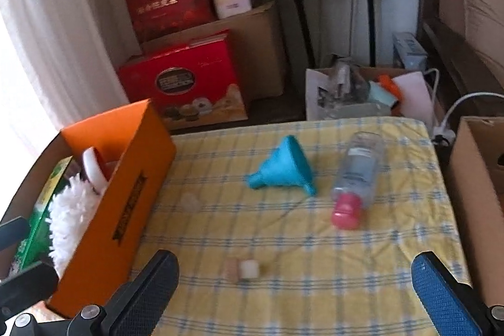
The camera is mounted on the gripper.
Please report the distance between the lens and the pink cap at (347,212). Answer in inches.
10.5 in.

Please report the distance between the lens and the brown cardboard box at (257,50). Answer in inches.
28.2 in.

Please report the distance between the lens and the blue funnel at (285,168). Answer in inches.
11.7 in.

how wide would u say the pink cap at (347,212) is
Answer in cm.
2.7 cm.

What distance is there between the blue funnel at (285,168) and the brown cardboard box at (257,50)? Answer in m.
0.535 m.

